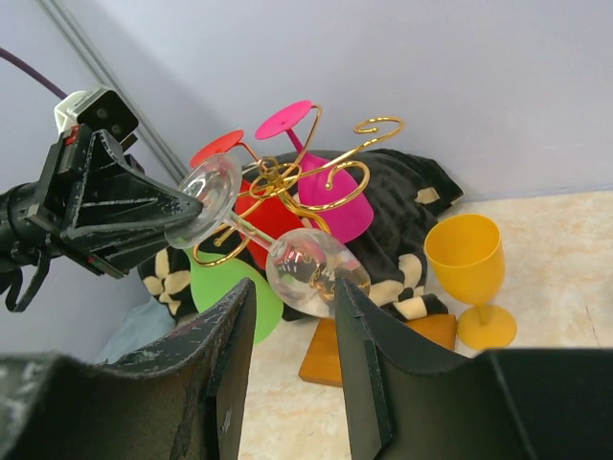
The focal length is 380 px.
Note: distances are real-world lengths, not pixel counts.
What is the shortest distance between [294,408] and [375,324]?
49.8 cm

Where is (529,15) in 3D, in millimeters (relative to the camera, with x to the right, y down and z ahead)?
(294, -287, 490)

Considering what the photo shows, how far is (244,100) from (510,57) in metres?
0.489

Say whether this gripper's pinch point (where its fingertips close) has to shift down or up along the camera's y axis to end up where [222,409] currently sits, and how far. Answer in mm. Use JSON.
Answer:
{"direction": "down", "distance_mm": 18}

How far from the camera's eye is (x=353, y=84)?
2.158 ft

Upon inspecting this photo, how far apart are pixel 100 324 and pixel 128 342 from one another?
102 millimetres

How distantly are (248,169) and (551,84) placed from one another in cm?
51.2

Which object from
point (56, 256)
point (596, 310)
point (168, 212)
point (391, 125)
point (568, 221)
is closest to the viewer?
point (168, 212)

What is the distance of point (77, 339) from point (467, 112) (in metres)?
0.894

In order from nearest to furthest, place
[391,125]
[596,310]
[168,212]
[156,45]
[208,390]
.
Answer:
1. [208,390]
2. [168,212]
3. [596,310]
4. [391,125]
5. [156,45]

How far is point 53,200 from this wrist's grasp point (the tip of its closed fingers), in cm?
18.7

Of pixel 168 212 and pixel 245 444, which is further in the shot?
pixel 245 444

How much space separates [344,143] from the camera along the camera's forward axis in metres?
0.750

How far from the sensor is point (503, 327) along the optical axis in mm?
489

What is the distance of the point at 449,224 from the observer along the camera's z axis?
1.478 feet

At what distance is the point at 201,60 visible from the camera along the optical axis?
75.5 cm

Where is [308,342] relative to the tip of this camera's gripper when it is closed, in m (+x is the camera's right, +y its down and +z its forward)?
(0.008, 0.160, 0.468)

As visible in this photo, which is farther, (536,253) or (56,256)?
(536,253)

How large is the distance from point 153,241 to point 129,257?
23 mm

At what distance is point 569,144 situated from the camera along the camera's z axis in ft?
1.883

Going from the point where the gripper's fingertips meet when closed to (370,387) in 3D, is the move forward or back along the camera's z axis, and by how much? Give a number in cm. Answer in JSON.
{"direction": "back", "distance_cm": 7.2}

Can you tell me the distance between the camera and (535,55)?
1.694 ft

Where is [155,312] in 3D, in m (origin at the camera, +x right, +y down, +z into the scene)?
(-0.330, 0.174, 0.817)

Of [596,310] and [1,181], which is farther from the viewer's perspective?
[1,181]

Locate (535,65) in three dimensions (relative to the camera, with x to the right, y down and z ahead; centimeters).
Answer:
(32.4, -23.7, 52.4)

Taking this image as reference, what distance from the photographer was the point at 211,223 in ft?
0.757

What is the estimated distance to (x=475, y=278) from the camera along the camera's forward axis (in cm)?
39.6
